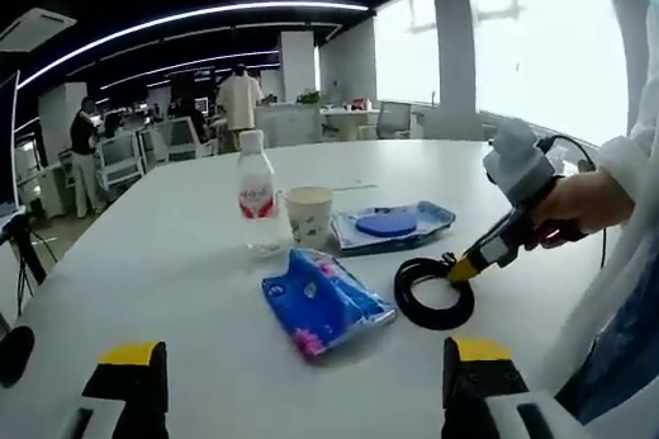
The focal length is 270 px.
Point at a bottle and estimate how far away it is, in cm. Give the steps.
Position in the image: (259, 202)
Edges: (238, 196), (275, 191)
Size in pixels = √((275 - 238)² + (196 - 191)²) = 37 px
Actual size ≈ 4.8 cm
Depth = focal length · actual size / size in pixels = 270 · 4.8 / 37 = 35.0 cm
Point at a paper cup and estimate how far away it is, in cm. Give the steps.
Position in the image: (309, 203)
Edges: (289, 217), (330, 217)
Size in pixels = 330 - 289 = 41 px
Actual size ≈ 5.6 cm
Depth = focal length · actual size / size in pixels = 270 · 5.6 / 41 = 36.9 cm
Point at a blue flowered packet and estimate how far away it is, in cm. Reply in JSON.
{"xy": [319, 303], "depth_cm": 27.4}
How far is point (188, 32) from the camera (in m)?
4.010
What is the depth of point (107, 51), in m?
3.442
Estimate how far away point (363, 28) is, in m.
4.057
